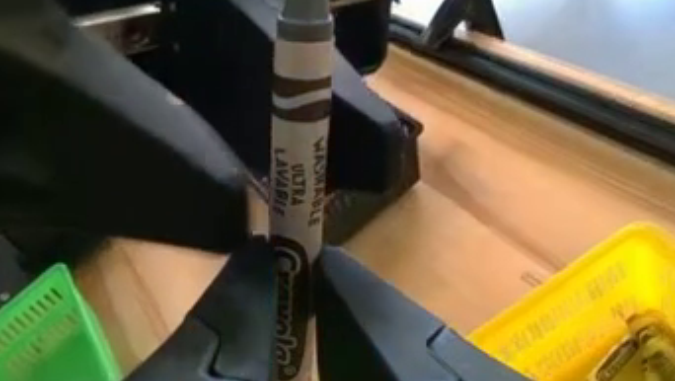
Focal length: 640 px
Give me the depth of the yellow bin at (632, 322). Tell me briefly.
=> Depth: 34.3 centimeters.
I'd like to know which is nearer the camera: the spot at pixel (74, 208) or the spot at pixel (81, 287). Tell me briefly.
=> The spot at pixel (74, 208) is nearer.
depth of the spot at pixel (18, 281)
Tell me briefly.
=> The depth is 54.4 centimeters.
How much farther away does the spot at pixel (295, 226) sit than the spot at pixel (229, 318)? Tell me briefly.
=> Roughly 2.0 centimeters.
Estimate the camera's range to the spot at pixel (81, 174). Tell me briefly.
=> Around 9.3 centimeters.
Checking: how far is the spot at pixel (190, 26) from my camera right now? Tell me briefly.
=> Roughly 13.6 centimeters from the viewpoint.
